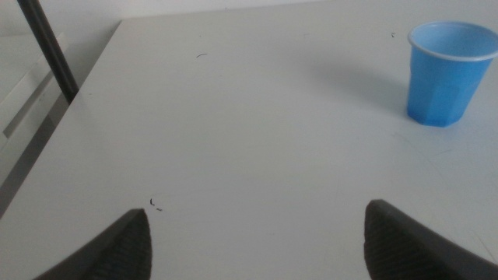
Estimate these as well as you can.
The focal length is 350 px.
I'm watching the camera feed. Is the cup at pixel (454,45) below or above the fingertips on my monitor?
Above.
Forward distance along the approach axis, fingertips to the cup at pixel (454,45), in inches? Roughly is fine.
9 in.
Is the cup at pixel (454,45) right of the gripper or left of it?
Right.
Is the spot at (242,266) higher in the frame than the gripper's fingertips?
No.
